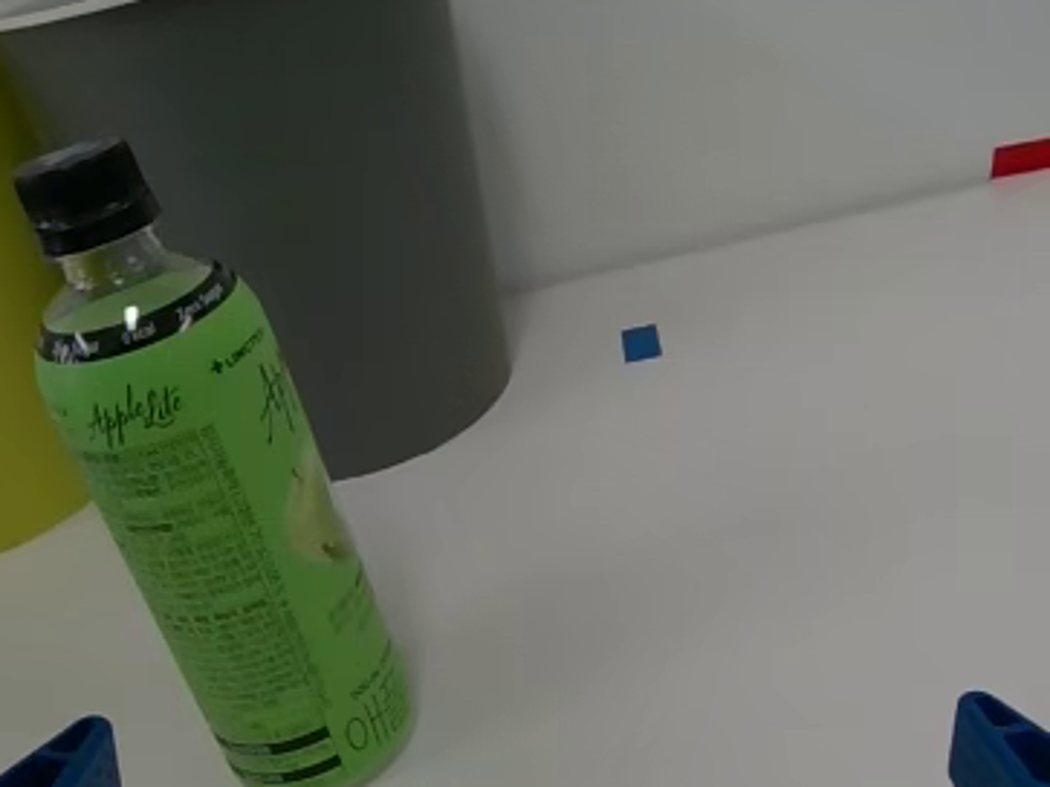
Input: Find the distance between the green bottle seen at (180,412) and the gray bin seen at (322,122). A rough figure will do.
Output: 20 cm
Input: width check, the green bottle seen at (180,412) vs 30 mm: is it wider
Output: yep
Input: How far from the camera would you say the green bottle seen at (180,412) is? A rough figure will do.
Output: 29 cm
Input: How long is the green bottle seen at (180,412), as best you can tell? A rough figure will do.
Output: 20 cm
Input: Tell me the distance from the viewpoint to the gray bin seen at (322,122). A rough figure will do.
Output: 45 cm
